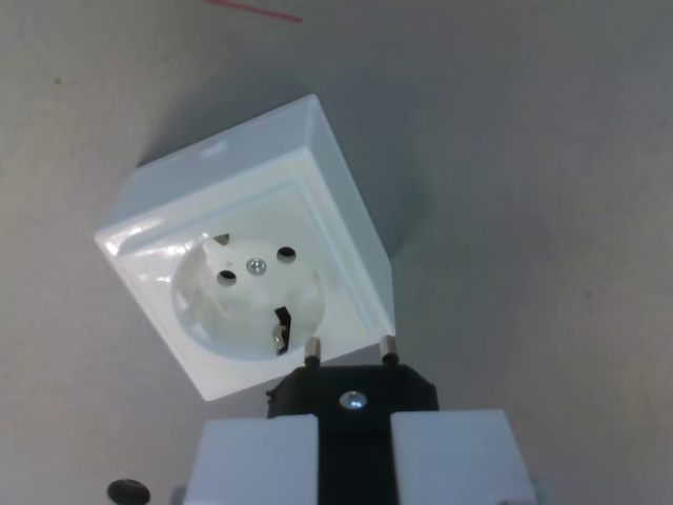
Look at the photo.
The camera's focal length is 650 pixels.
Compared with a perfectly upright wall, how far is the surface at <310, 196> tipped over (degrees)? 79
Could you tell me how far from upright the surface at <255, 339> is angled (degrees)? 12
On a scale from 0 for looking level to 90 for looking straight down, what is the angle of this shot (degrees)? 61
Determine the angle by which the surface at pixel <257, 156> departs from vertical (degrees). 0
